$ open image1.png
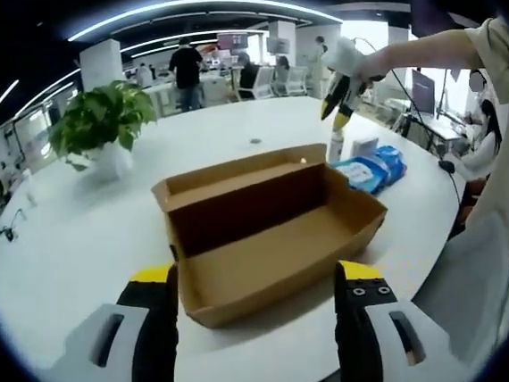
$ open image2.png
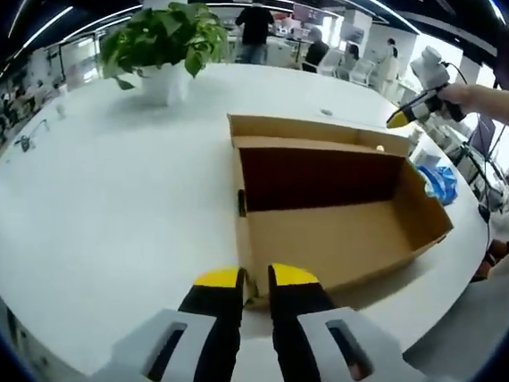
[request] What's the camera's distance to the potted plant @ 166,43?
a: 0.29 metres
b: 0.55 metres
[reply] a
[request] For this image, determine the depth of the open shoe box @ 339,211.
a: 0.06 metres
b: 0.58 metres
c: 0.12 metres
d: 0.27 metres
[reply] d
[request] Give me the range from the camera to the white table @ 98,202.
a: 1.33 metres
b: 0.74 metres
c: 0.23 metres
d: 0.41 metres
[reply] c
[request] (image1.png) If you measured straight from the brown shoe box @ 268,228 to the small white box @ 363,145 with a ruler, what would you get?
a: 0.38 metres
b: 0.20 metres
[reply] a
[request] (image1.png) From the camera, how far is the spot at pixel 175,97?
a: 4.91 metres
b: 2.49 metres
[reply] b
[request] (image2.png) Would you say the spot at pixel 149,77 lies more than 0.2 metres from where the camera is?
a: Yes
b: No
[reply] a
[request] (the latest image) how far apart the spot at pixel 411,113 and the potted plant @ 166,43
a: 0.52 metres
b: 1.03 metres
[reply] a
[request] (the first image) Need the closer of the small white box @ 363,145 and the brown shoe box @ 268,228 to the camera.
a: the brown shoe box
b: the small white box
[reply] a
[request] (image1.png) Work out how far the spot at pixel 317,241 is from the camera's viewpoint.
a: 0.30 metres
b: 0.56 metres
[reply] a
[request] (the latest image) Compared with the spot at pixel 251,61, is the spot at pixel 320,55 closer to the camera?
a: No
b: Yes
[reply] b
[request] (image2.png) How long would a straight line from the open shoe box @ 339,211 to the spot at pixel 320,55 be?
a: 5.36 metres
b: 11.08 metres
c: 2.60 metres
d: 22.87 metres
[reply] c
